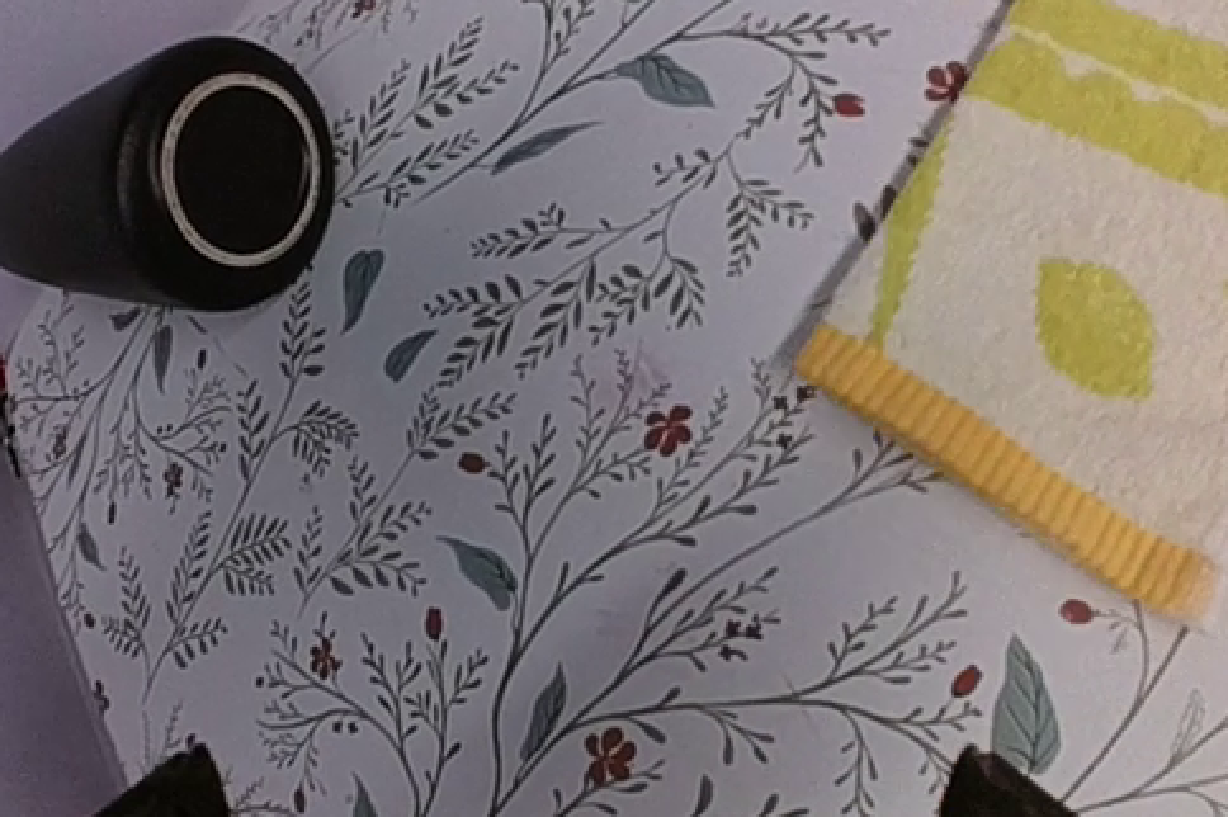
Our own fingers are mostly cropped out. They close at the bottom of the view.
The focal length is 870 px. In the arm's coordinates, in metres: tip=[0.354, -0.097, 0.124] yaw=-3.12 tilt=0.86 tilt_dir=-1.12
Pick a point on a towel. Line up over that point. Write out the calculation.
Towel: pixel (1104, 310)
Spot straight below the gripper: (802, 722)
Offset right in the picture ≈ 0.085 m
Offset up in the picture ≈ 0.094 m
Picture right, in the arm's axes = (cos(yaw), sin(yaw)) = (cos(-3.12), sin(-3.12)) = (-1.000, -0.022)
Picture up, in the arm's axes = (-sin(yaw), cos(yaw)) = (0.022, -1.000)
Move = offset right × picture right + offset up × picture up = 0.085 × (-1.000, -0.022) + 0.094 × (0.022, -1.000) = (-0.083, -0.096) m
Goal = tip + move = (0.354, -0.097) + (-0.083, -0.096) = (0.271, -0.193) m
Length of the move = √((-0.083)² + (-0.096)²) = 0.127 m
Lined up to begin with (within 0.02 m)? 0.127 ≥ 0.02, so no
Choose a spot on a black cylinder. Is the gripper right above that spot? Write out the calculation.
Black cylinder: pixel (178, 183)
Spot straight below the gripper: (802, 722)
Offset right in the picture ≈ -0.169 m
Offset up in the picture ≈ 0.159 m
Picture right, in the arm's axes = (cos(yaw), sin(yaw)) = (cos(-3.12), sin(-3.12)) = (-1.000, -0.022)
Picture up, in the arm's axes = (-sin(yaw), cos(yaw)) = (0.022, -1.000)
Move = offset right × picture right + offset up × picture up = -0.169 × (-1.000, -0.022) + 0.159 × (0.022, -1.000) = (0.172, -0.155) m
Goal = tip + move = (0.354, -0.097) + (0.172, -0.155) = (0.526, -0.252) m
Length of the move = √(0.172² + (-0.155)²) = 0.232 m
Lined up (within 0.02 m)? 0.232 ≥ 0.02, so no
